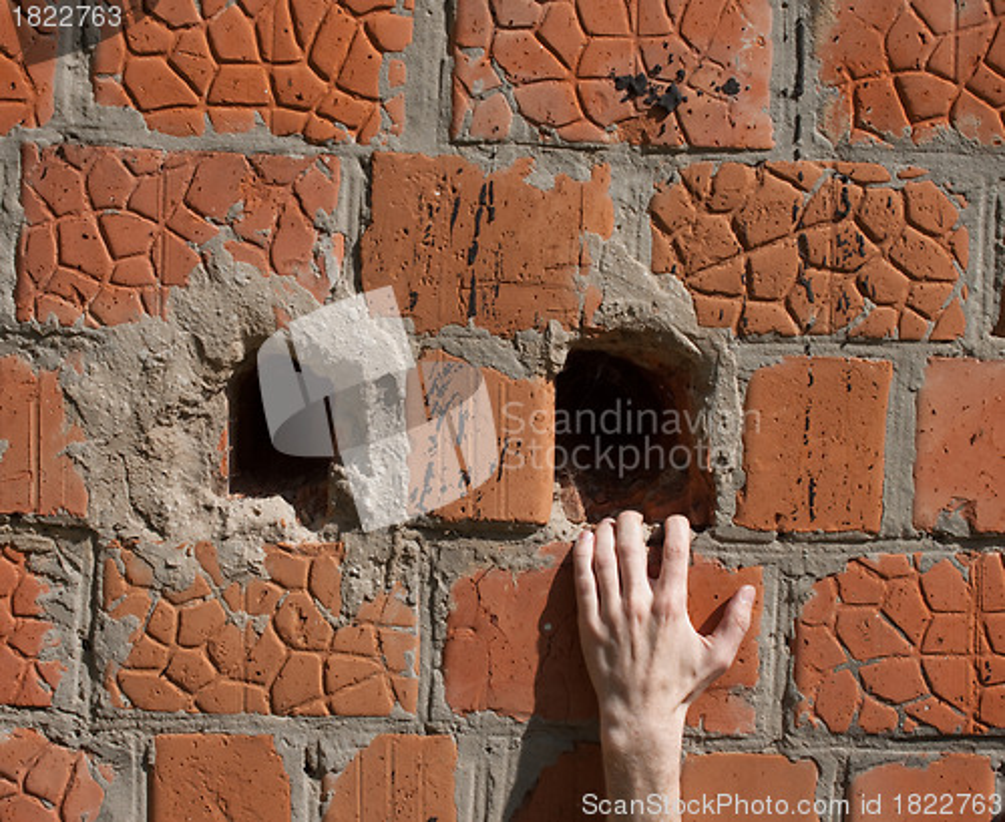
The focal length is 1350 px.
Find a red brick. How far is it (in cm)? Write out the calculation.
Pixel: (157, 226)
Edges: (21, 246), (334, 201)
Apparent size = √((334 − 21)² + (246 − 201)²) = 316 px
Physical size ≈ 25.0 cm
Depth = focal length × physical size / apparent size = 1350 × 25.0 / 316 = 106.8 cm
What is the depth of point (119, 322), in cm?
106.7
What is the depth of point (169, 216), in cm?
106.6
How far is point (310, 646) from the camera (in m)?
1.09
